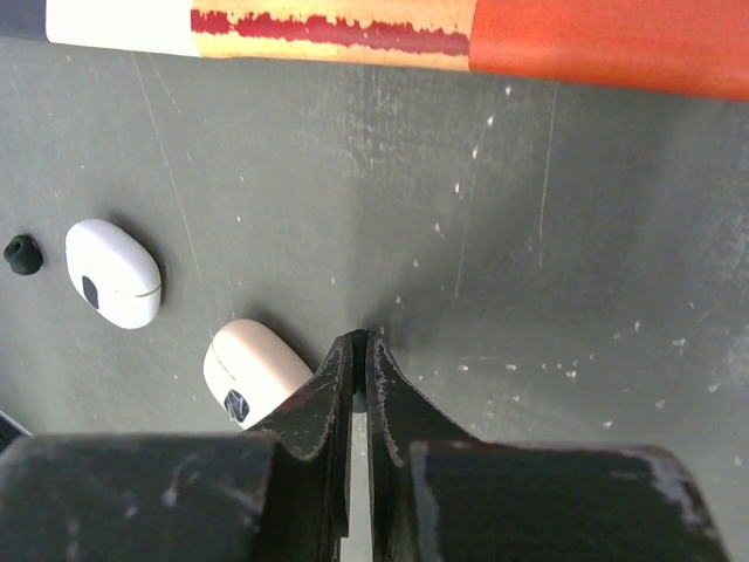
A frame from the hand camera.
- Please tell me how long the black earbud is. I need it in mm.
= 25
